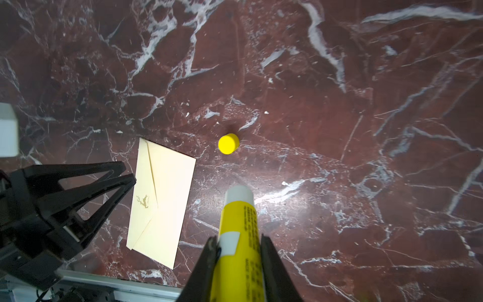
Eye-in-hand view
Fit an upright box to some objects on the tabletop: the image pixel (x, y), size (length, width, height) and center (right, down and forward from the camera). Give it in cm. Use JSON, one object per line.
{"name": "yellow bottle cap", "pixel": [228, 143], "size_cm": [2.5, 2.4, 2.3], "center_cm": [-1.6, -1.0, 24.3]}

